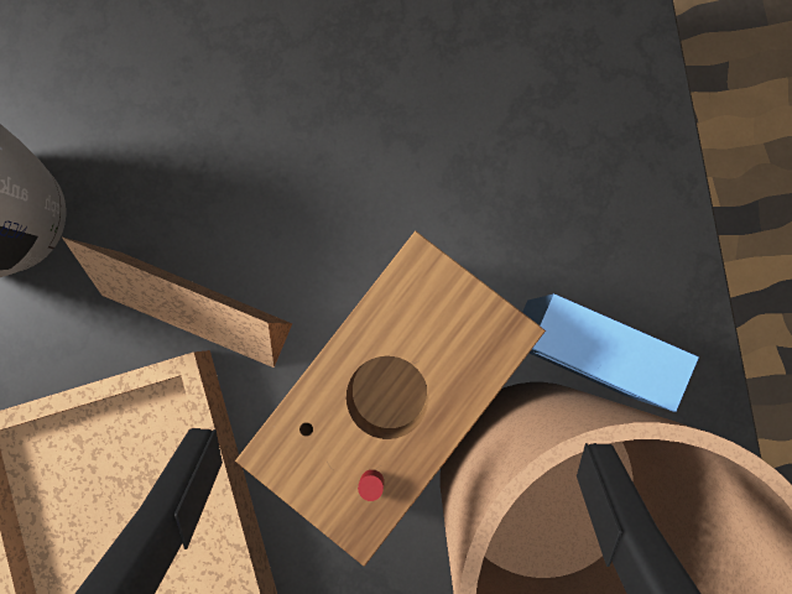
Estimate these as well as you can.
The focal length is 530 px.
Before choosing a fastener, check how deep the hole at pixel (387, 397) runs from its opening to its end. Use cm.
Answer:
2.2
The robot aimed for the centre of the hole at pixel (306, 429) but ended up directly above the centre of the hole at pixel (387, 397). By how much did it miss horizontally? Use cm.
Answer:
3.4
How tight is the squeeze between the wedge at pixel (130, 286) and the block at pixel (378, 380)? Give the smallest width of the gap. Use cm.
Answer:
2.2
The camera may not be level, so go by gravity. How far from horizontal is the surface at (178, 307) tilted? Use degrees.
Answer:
63
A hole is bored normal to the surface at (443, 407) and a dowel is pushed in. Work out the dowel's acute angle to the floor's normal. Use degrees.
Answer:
0
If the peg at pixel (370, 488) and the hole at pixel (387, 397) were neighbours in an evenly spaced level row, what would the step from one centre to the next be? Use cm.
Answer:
3.2
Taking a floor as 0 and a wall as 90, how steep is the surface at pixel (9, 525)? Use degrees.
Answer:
90
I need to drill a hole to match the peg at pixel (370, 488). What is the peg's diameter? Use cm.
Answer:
0.9
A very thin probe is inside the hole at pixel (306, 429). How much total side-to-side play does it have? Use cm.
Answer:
0.5
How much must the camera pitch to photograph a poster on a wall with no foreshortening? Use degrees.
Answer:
86
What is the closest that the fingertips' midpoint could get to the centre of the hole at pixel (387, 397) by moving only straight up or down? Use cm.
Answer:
0.8
